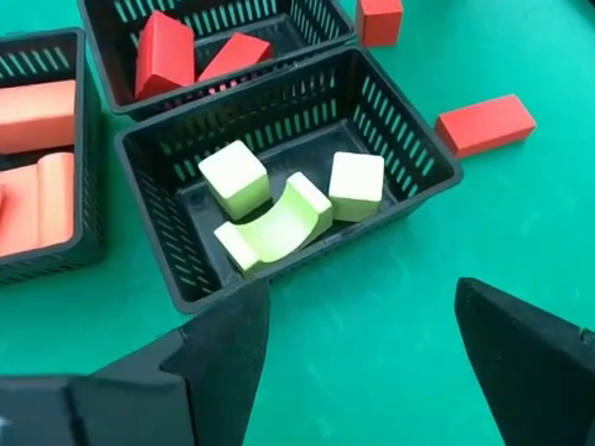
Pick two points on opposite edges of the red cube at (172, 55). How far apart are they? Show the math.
Physical size ≈ 3.7 cm
Edges: (138, 55), (193, 55)
Apparent size = 193 − 138 = 55 px
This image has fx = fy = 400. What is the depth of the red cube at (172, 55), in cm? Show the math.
Distance = focal length × physical size / apparent size = 400 × 3.7 / 55 = 26.9 cm
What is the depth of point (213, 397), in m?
0.07
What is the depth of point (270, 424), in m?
0.20
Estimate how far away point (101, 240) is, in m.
0.23
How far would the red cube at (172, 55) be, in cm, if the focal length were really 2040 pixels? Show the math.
Distance = focal length × physical size / apparent size = 2040 × 3.7 / 55 = 137.2 cm
